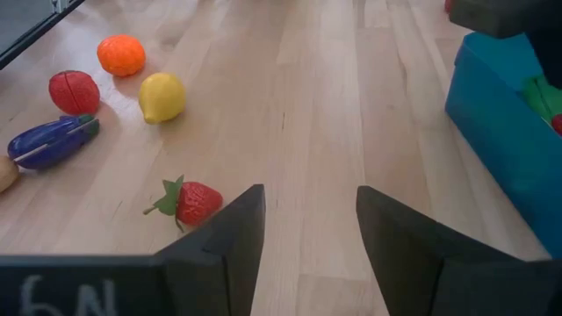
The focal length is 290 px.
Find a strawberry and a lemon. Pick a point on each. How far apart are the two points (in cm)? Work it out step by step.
Strawberry: at (191, 201), depth ≈ 20.7 cm
Lemon: at (162, 90), depth ≈ 26.9 cm
Gap across the image ≈ 10.6 cm
Depth gap = 26.9 - 20.7 = 6.2 cm
Straight-line distance = sqrt(gap across the image^2 + depth gap^2) = sqrt(10.6^2 + 6.2^2) = 12.3 cm
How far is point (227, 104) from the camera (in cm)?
30.5
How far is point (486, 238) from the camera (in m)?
0.197
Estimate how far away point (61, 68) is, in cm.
37.5
